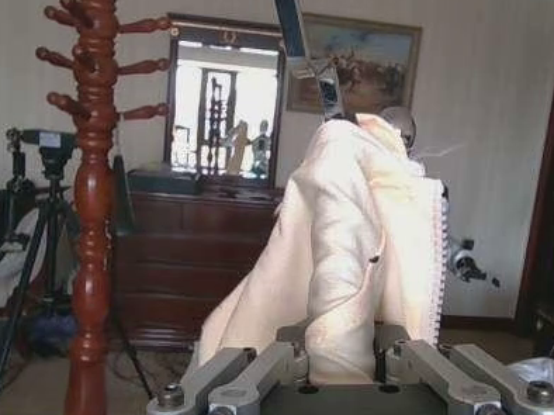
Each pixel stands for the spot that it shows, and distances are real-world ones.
[request] How far is it from the spot at pixel (498,79) over to the spot at pixel (384,51)?
[reply] approx. 0.8 m
[request] How far is it from the spot at pixel (250,82) over to the spot at pixel (547,313)?
[reply] approx. 2.1 m
[request] How far is it from the spot at pixel (104,332) over to the spot at pixel (537,204)?
[reply] approx. 3.2 m
[request] What is the distance between the camera and the spot at pixel (250,82)?
[reply] approx. 3.4 m
[request] Identify whichever of the spot at pixel (547,313) and the spot at pixel (443,165) lies farther from the camera.
[reply] the spot at pixel (443,165)
[request] What depth does the camera see the spot at pixel (104,332) at?
[reply] approx. 1.3 m
[request] Depth of the spot at pixel (384,51) from the viewer?
[reply] approx. 3.5 m
[request] How far away from the viewer does the spot at pixel (498,79) sit?
[reply] approx. 3.6 m
